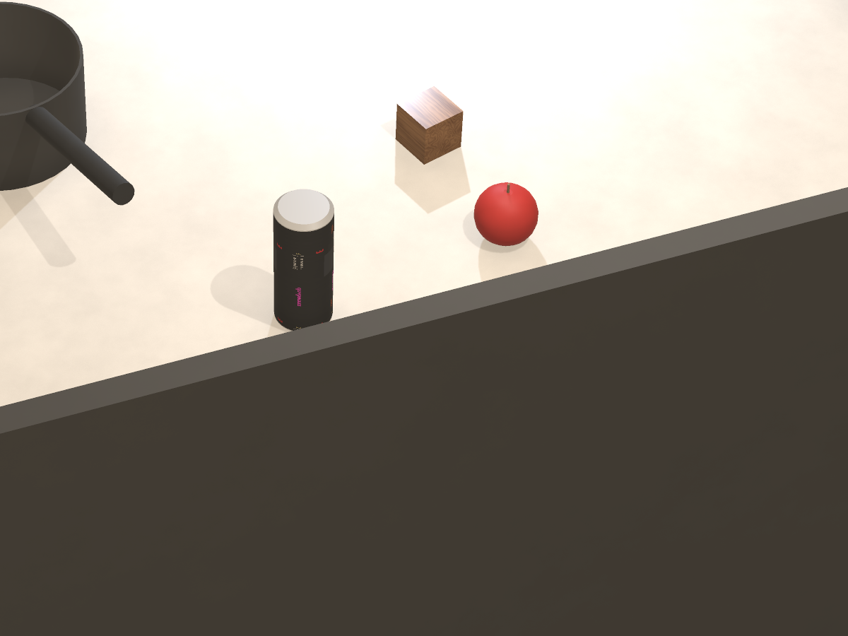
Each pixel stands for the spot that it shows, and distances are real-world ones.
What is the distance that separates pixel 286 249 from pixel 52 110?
0.993 ft

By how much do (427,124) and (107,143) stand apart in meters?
0.312

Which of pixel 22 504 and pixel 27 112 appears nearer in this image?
pixel 22 504

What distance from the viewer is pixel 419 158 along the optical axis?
2.296m

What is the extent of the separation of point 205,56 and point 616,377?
990mm

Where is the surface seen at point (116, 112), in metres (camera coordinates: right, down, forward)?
(-0.303, -0.203, 2.330)

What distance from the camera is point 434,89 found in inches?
90.65

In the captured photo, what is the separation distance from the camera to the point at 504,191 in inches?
86.18

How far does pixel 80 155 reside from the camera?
211.7cm

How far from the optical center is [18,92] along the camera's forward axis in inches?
92.09

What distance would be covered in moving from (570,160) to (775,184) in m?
0.200

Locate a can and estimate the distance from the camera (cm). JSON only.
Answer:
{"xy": [303, 258], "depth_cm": 205.8}

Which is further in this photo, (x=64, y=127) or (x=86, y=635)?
(x=64, y=127)

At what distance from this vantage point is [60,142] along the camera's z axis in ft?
7.026

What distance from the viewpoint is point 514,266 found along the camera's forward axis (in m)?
2.200

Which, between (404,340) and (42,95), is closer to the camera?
(404,340)

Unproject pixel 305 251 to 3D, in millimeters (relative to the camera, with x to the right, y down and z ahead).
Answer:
(-103, -58, 2051)

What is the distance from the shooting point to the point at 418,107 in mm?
2283
